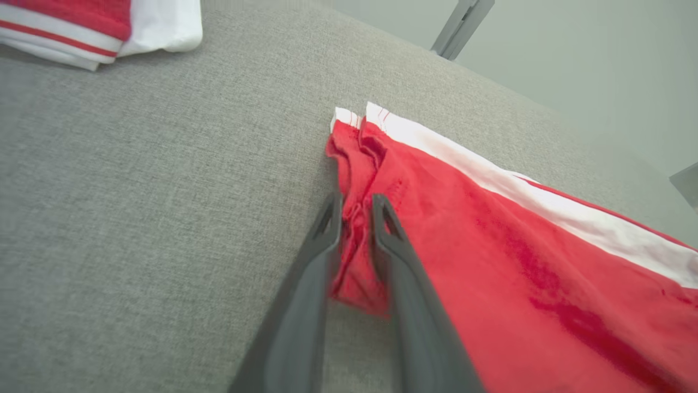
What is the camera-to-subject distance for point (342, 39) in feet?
0.905

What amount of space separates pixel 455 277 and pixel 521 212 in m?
0.083

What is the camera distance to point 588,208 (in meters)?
0.209

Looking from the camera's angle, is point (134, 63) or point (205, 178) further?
point (134, 63)

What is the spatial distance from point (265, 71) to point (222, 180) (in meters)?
0.102

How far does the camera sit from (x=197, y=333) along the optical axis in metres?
0.109

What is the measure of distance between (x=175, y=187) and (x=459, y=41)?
0.771m

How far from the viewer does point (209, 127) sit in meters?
0.158

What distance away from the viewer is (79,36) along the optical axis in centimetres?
13.9

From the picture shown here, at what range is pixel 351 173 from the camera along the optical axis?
147mm

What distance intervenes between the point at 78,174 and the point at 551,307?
10.24 inches

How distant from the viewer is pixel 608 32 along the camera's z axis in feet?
2.027

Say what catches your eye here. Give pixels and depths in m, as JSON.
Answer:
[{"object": "garment", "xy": [491, 245], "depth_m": 0.162}]

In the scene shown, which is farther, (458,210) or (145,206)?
(458,210)

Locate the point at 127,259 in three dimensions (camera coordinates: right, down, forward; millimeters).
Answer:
(-97, 31, 113)

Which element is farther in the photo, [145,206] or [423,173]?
[423,173]

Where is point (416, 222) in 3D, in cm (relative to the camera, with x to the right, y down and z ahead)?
(3.7, 1.9, 14.7)

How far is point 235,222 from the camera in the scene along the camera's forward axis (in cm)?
13.5
